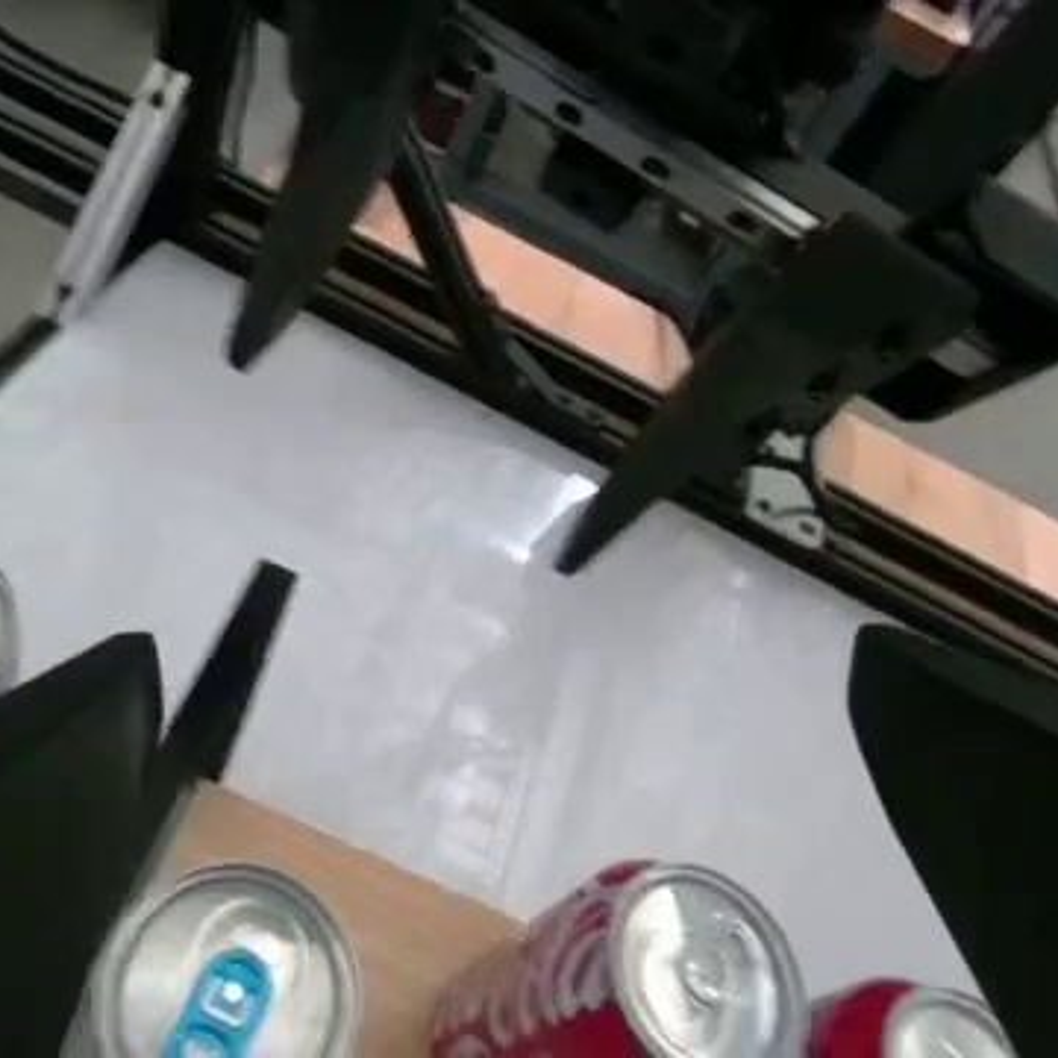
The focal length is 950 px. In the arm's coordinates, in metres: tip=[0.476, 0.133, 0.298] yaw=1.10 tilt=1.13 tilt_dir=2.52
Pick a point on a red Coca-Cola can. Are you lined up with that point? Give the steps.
Red Coca-Cola can: pixel (650, 971)
Going straight down, the gripper lands at: (285, 998)
Offset right in the picture: about 0.091 m
Offset up in the picture: about 0.018 m
Picture right, in the arm's axes = (cos(yaw), sin(yaw)) = (cos(1.10), sin(1.10)) = (0.454, 0.891)
Picture up, in the arm's axes = (-sin(yaw), cos(yaw)) = (-0.891, 0.454)
Move = offset right * picture right + offset up * picture up = 0.091 * (0.454, 0.891) + 0.018 * (-0.891, 0.454) = (0.025, 0.089) m
Target = tip + move = (0.476, 0.133) + (0.025, 0.089) = (0.501, 0.222) m
Distance to move = sqrt(0.025^2 + 0.089^2) = 0.092 m
Lined up (within 0.02 m)? 0.092 >= 0.02, so no
